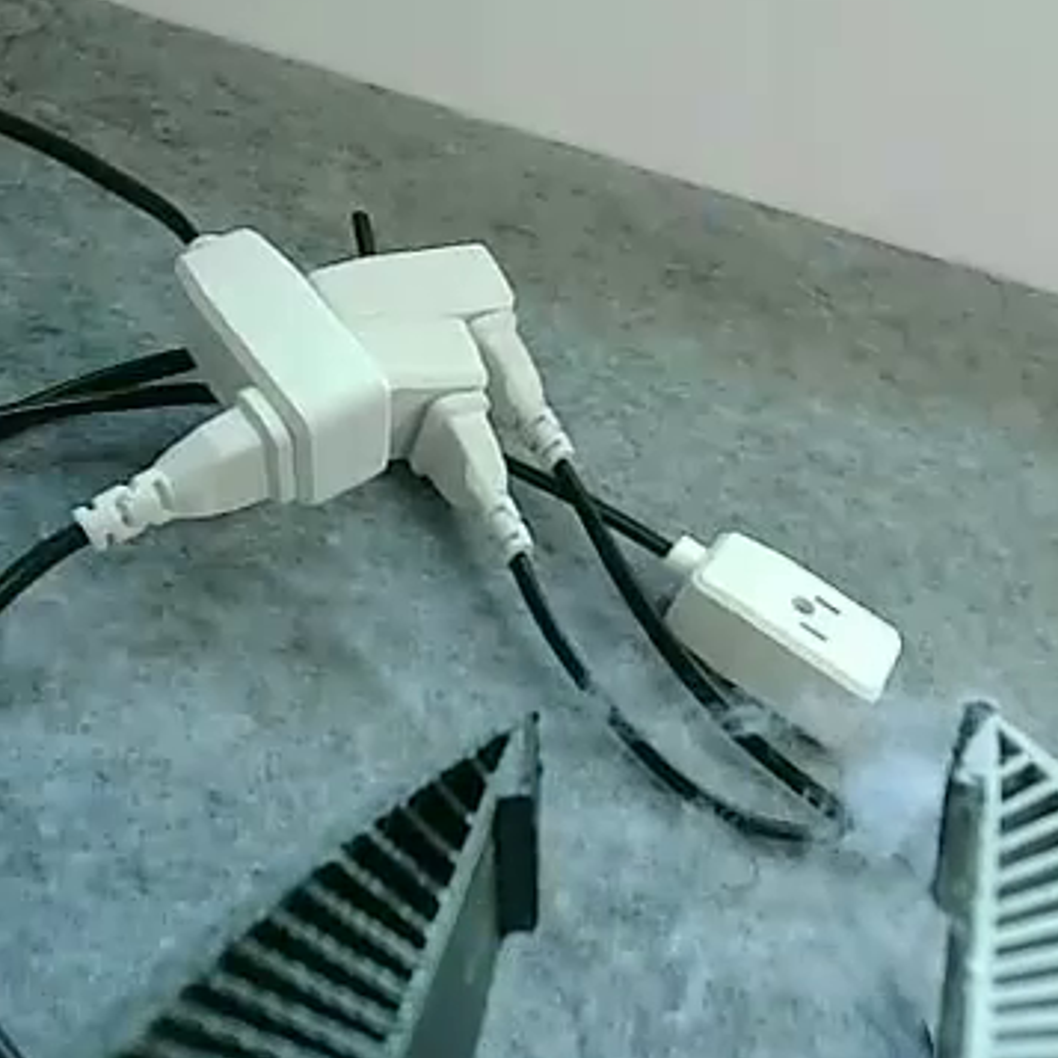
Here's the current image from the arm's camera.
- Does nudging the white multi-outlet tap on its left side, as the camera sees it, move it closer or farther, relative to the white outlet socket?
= closer
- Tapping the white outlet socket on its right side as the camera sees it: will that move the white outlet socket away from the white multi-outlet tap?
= no
